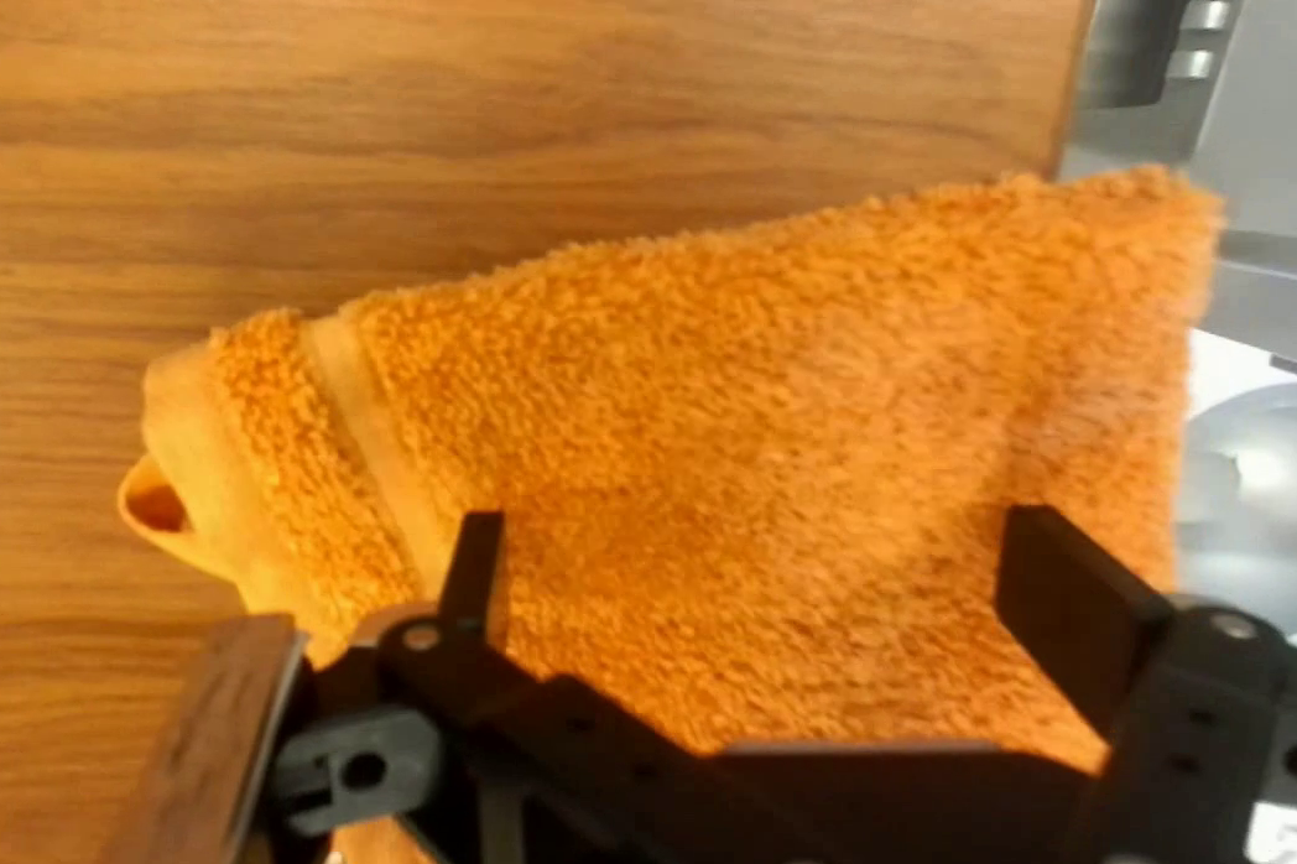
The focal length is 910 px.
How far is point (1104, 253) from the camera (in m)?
0.150
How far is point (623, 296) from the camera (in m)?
0.155
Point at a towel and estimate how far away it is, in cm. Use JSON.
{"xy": [751, 410], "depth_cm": 15.8}
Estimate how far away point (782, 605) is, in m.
0.168
